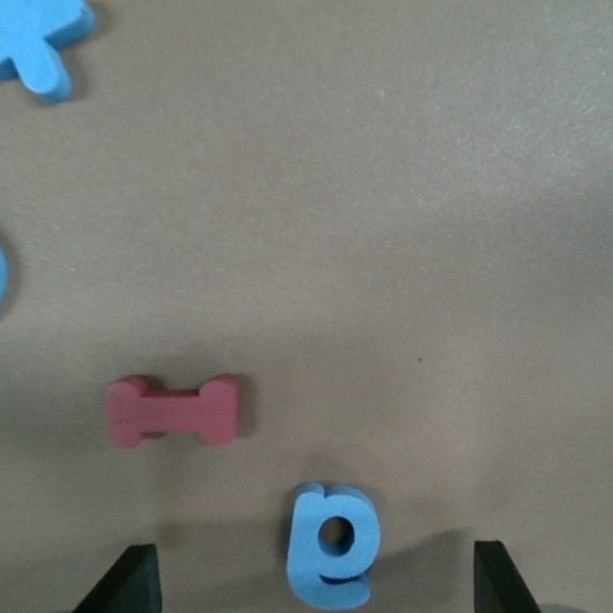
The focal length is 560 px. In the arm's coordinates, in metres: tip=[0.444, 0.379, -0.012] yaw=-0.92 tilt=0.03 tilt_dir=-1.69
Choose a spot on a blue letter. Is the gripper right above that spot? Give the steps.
Blue letter: pixel (334, 546)
Going straight down, the gripper lands at: (316, 555)
Offset right in the picture ≈ 0.005 m
Offset up in the picture ≈ 0.007 m
Picture right, in the arm's axes = (cos(yaw), sin(yaw)) = (cos(-0.92), sin(-0.92)) = (0.606, -0.796)
Picture up, in the arm's axes = (-sin(yaw), cos(yaw)) = (0.796, 0.606)
Move = offset right × picture right + offset up × picture up = 0.005 × (0.606, -0.796) + 0.007 × (0.796, 0.606) = (0.009, 0.000) m
Target = tip + move = (0.444, 0.379) + (0.009, 0.000) = (0.453, 0.379) m
Length of the move = √(0.009² + 0.000²) = 0.009 m
Lined up (within 0.02 m)? 0.009 < 0.02, so yes
